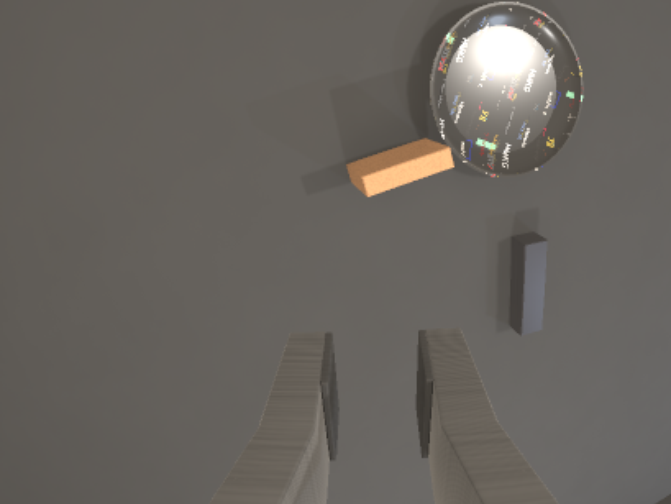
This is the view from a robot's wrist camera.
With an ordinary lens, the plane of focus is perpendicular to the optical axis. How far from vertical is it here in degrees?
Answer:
67°.
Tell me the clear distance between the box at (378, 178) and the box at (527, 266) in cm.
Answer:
11.1 cm.
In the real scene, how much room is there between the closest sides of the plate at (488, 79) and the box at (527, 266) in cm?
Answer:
5.9 cm.
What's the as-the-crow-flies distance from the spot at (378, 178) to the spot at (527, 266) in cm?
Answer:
17.1 cm.
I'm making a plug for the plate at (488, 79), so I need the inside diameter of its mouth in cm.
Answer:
13.9 cm.
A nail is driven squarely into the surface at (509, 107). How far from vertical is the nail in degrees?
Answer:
0°.
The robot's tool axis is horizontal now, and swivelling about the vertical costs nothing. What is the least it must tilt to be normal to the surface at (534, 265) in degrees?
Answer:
89°.
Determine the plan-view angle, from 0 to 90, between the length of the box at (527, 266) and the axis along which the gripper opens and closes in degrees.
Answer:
86°.
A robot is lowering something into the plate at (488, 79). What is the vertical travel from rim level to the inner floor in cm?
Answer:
1.5 cm.
